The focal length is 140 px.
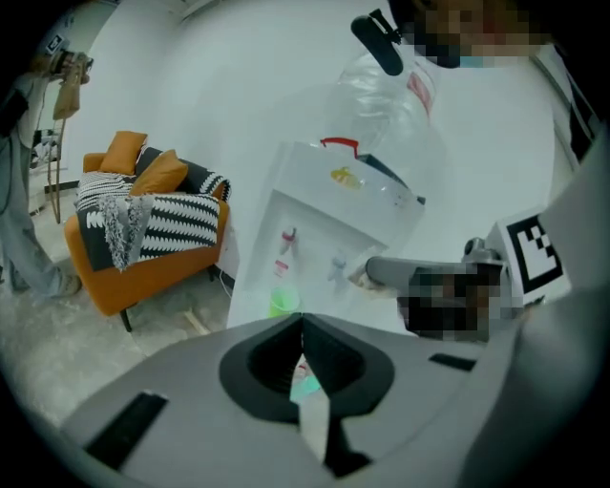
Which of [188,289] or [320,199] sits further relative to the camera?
[188,289]

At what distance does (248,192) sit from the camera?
644 mm

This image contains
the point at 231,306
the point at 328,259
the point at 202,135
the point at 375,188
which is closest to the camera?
the point at 375,188

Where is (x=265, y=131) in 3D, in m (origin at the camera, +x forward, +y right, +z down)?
(0.540, -0.176, -0.511)

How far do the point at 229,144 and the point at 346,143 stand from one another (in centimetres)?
66.1

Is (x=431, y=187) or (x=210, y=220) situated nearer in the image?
(x=431, y=187)

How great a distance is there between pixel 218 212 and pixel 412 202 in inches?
27.99

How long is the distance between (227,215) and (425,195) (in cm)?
90.7

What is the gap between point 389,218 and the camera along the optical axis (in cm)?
22.6

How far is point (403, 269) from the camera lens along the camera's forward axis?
11.7cm

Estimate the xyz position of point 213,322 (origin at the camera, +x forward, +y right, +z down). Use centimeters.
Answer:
(64.3, -49.2, 42.4)

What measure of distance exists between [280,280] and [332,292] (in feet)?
0.44

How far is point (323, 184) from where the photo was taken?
238mm

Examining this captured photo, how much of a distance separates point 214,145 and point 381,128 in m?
0.83

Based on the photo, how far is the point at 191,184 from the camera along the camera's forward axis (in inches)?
24.29

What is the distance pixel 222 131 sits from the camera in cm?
59.2

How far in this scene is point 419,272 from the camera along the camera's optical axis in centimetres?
10.6

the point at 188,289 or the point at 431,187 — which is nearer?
the point at 431,187

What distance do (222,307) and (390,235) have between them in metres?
0.90

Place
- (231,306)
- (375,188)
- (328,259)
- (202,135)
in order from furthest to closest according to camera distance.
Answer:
(202,135), (231,306), (328,259), (375,188)

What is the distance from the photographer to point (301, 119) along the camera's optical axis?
1.608 feet

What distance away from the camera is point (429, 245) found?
17.99 inches

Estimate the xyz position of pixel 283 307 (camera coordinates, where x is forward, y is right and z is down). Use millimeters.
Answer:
(343, -55, 159)
